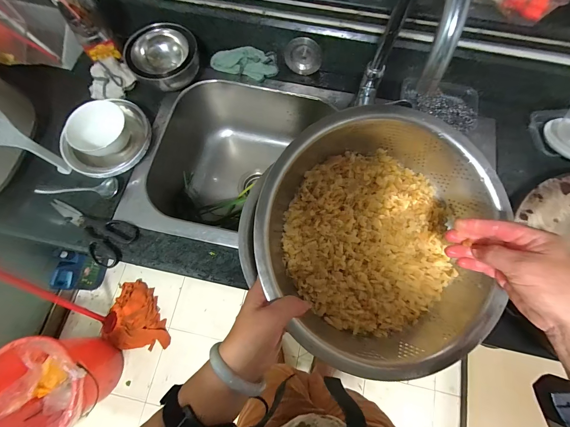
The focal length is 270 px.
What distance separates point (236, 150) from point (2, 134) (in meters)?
0.51

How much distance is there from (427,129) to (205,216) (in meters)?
0.54

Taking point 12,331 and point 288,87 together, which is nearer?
point 288,87

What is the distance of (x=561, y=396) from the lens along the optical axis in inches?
8.70

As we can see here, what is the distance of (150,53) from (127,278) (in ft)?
3.28

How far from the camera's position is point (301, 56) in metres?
0.61

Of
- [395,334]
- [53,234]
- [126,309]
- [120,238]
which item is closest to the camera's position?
[395,334]

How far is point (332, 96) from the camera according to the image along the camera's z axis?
2.111ft

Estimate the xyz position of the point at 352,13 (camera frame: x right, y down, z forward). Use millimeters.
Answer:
(128, -378, 505)

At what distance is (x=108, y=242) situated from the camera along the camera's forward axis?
511 millimetres

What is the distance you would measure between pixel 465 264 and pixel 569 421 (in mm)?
152

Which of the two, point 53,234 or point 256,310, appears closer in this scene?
point 256,310

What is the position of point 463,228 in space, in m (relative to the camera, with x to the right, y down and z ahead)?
(0.211, 0.017, 0.316)

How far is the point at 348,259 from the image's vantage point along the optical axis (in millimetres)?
382

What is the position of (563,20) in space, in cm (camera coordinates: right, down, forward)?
(51.6, -35.7, 49.5)

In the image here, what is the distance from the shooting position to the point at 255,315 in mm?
286

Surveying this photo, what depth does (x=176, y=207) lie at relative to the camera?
2.329 ft

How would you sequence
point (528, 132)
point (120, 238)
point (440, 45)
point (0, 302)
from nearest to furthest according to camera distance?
1. point (440, 45)
2. point (120, 238)
3. point (528, 132)
4. point (0, 302)

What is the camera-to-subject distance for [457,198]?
1.284 ft

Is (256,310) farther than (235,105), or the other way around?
(235,105)

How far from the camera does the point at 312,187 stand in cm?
39.0

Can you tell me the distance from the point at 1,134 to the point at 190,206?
387mm

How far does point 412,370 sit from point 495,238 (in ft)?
0.60
